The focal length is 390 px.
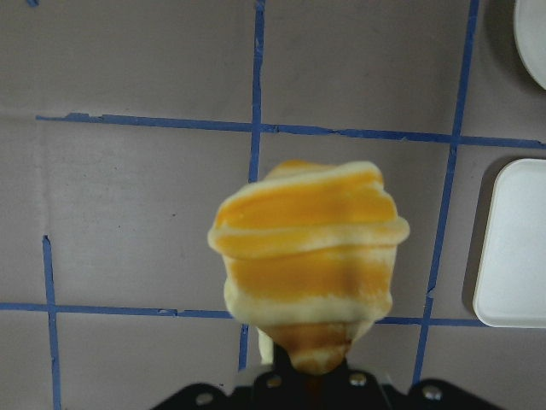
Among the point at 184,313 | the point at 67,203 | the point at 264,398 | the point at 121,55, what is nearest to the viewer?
the point at 264,398

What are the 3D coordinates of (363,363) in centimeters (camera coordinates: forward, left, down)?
(53.4, -11.6, 21.8)

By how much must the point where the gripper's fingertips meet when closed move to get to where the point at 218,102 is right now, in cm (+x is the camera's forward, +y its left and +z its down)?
(29.2, 7.9, -17.4)

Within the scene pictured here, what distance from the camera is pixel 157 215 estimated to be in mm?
477

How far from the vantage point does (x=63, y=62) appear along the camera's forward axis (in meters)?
0.435

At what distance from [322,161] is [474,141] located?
0.604 feet

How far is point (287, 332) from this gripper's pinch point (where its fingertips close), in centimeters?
3.1

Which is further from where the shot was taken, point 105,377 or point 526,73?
point 105,377

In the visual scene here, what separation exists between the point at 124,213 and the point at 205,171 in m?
0.111

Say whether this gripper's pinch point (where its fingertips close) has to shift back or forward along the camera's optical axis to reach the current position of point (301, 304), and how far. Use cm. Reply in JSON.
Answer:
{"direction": "back", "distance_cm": 2.6}

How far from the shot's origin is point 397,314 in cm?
52.0

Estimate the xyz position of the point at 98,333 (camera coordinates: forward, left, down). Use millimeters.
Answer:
(508, 232, 169)

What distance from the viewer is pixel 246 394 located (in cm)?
11.3

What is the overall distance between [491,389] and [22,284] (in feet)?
2.110

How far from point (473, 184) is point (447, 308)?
0.168 metres

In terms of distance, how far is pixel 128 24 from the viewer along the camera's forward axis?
16.91 inches

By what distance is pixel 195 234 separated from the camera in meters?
0.484

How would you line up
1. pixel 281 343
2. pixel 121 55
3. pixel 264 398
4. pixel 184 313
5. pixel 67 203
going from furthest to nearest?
pixel 184 313, pixel 67 203, pixel 121 55, pixel 281 343, pixel 264 398

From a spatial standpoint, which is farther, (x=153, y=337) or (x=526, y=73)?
(x=153, y=337)

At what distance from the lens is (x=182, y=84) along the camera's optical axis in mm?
446

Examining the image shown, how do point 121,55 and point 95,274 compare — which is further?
point 95,274

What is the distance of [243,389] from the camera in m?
0.115

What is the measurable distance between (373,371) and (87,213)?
17.33 inches

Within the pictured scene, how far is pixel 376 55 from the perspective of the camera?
44.7 cm

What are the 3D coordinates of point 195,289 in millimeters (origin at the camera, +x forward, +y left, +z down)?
(500, 104, 111)

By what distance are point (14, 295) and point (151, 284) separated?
0.173m

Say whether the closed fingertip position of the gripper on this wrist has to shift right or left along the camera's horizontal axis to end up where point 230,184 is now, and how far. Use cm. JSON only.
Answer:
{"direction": "left", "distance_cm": 6.8}
